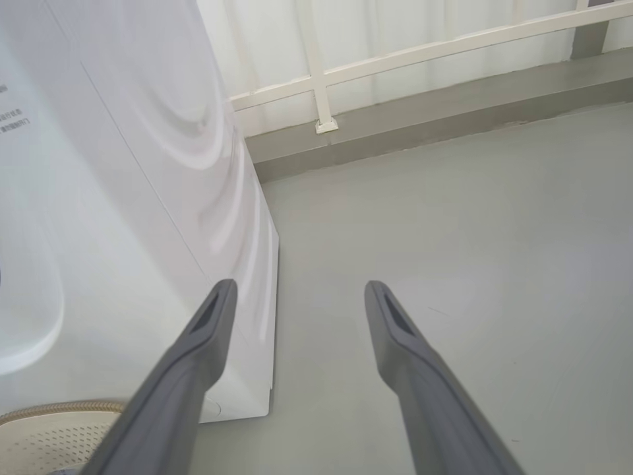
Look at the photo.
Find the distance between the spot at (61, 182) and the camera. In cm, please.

It's 21.2 centimeters away.

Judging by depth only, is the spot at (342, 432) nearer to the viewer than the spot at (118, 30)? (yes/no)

No.

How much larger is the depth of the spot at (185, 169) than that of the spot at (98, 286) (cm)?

About 8.2 centimeters.

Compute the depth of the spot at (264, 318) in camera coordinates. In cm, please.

About 53.5 centimeters.

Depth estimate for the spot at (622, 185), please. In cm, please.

It's about 72.3 centimeters away.

